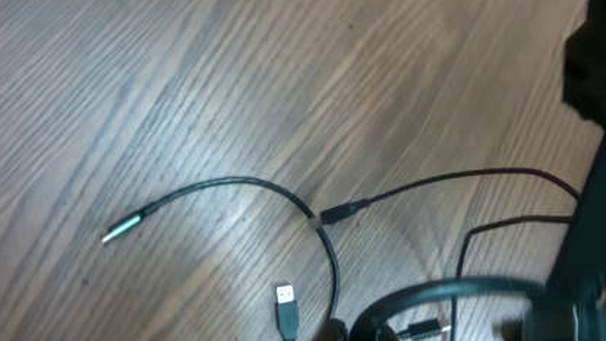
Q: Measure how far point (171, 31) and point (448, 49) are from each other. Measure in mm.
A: 245 millimeters
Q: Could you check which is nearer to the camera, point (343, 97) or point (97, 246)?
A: point (97, 246)
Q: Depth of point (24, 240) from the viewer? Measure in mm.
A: 343 millimeters
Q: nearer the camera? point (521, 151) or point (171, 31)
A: point (171, 31)
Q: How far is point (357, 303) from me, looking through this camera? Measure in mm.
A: 391 millimeters
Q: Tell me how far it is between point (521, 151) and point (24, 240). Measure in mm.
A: 419 millimeters
